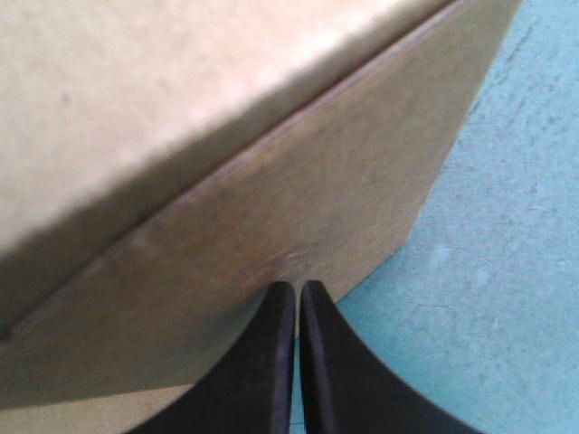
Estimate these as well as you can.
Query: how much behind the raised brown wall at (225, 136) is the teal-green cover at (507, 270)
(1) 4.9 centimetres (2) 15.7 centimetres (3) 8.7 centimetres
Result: 2
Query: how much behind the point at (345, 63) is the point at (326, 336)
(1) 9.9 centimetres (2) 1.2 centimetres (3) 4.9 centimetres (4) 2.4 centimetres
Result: 4
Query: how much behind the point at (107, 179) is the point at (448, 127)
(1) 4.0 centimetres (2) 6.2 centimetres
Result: 2
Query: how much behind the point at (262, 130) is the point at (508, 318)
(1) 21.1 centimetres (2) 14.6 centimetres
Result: 2
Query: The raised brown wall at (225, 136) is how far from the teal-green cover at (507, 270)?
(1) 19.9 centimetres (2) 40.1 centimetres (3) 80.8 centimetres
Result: 1
